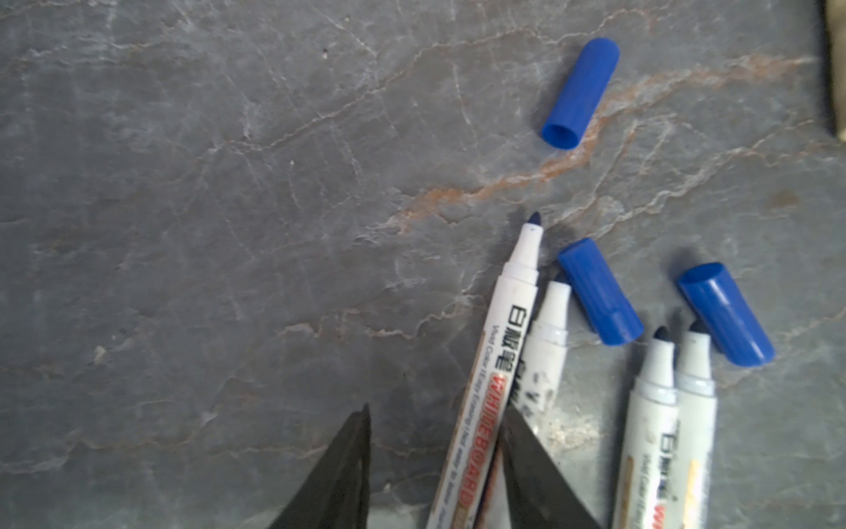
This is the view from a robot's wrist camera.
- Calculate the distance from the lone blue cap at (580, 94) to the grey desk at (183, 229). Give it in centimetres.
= 14.8
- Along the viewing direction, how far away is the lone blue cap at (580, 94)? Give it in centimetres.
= 10.3
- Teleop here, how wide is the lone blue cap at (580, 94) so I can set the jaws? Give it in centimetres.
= 1.3
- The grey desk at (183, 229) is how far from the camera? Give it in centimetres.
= 10.7
